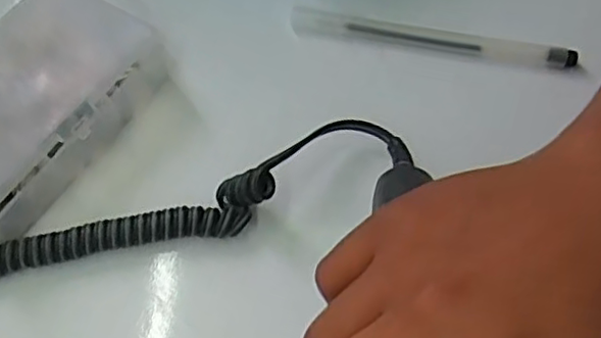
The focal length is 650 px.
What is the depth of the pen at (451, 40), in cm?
33.0
